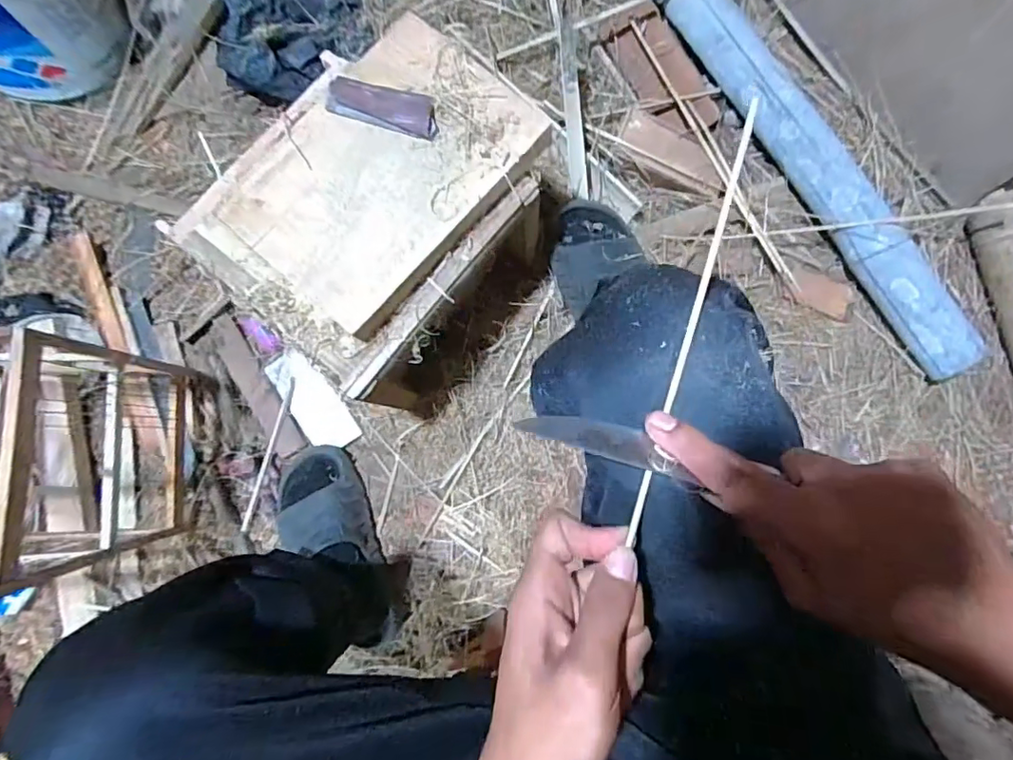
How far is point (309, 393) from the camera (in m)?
0.776
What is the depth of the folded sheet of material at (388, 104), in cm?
53.5
